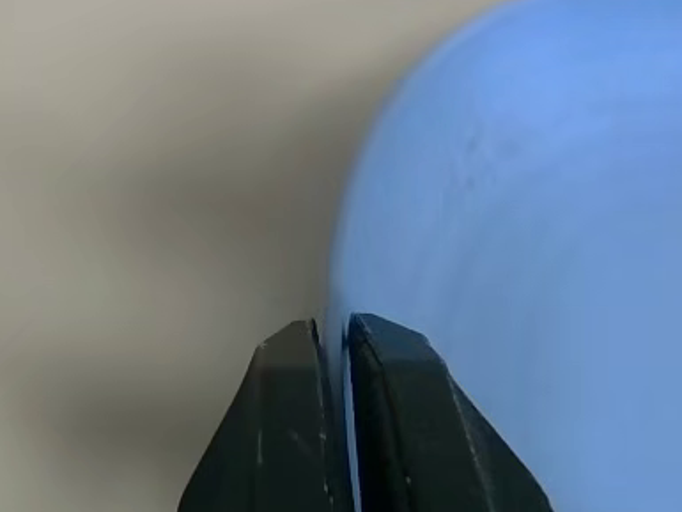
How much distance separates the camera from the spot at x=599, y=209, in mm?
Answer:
Roughly 149 millimeters from the viewpoint.
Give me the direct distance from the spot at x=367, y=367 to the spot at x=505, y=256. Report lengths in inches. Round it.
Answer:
My estimate is 3 inches.
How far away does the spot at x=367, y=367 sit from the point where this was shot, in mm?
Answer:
Estimated at 81 millimeters.
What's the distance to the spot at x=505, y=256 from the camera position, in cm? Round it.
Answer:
14 centimeters.
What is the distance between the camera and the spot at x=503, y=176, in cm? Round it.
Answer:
About 15 centimeters from the camera.
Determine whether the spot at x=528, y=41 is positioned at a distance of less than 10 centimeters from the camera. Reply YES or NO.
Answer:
NO
